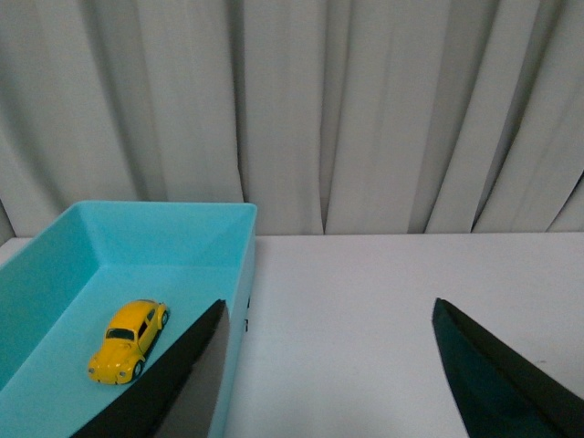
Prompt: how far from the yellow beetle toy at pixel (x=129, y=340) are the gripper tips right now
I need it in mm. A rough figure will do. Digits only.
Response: 318

